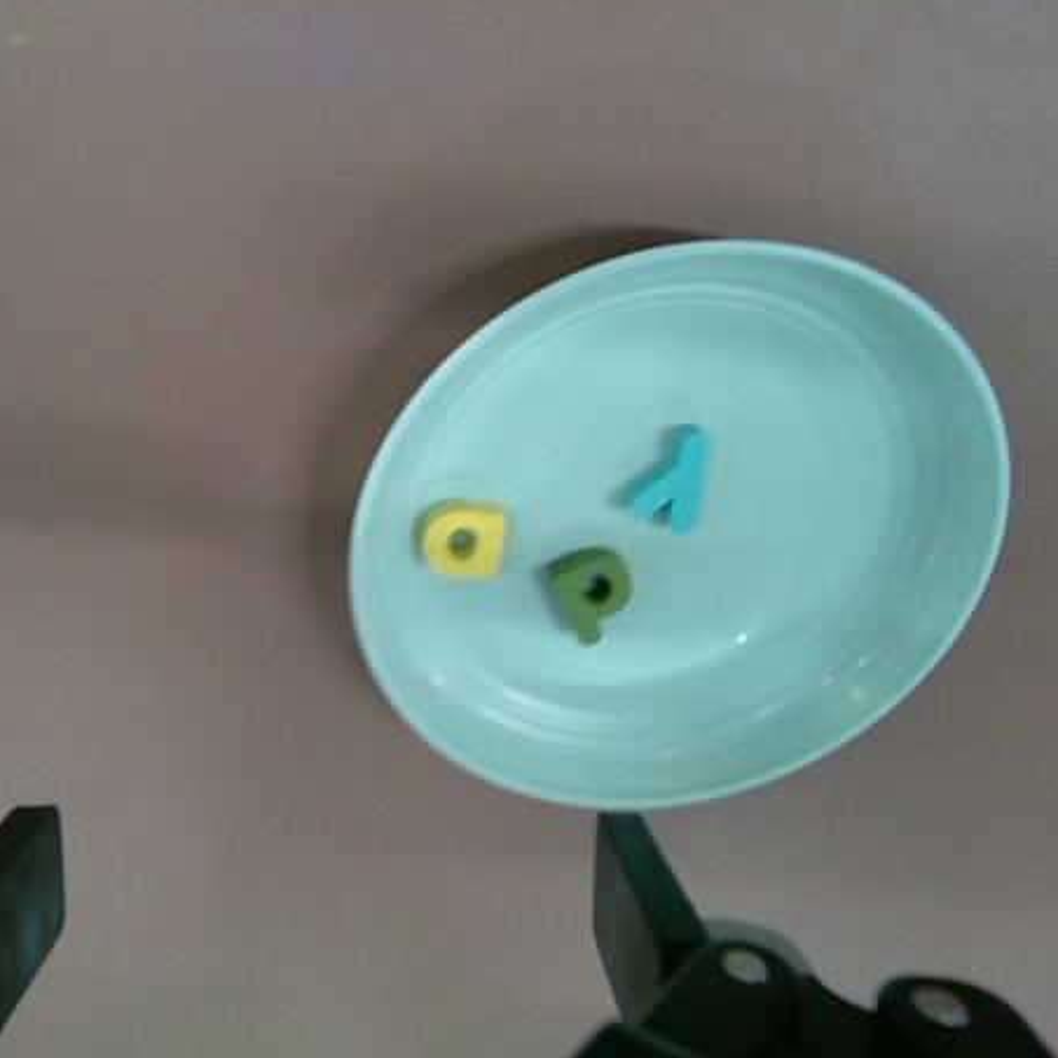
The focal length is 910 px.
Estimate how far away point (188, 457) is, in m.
0.281
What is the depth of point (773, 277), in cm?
24.3
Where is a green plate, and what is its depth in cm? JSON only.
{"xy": [815, 385], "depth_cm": 26.9}
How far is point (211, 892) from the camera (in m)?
0.375
